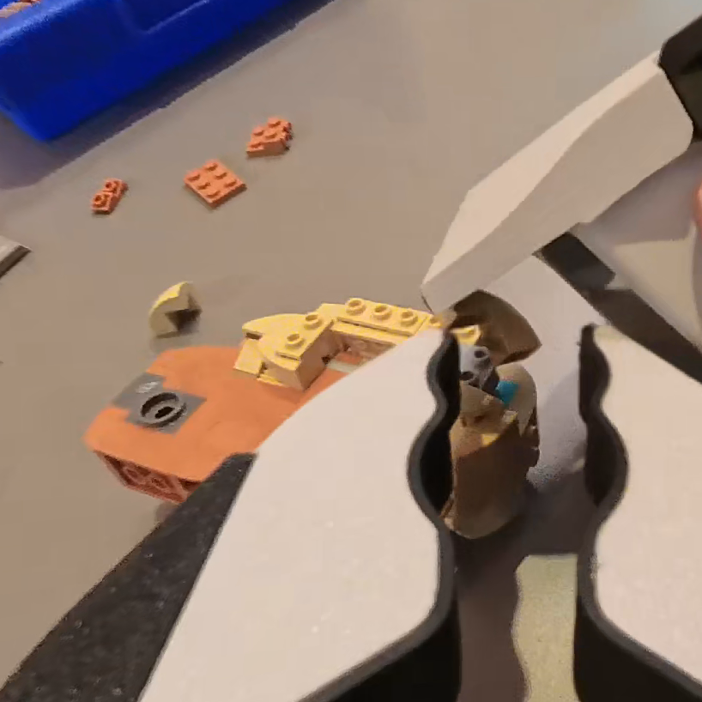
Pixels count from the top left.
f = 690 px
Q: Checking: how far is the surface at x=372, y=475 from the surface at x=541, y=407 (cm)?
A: 12.2cm
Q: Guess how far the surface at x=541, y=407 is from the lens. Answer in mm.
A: 200mm
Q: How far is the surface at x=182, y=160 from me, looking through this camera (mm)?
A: 330mm
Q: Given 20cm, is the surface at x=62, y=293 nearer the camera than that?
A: no
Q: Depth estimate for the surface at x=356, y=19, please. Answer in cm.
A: 37.0cm
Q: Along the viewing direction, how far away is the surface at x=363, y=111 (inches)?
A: 12.6in
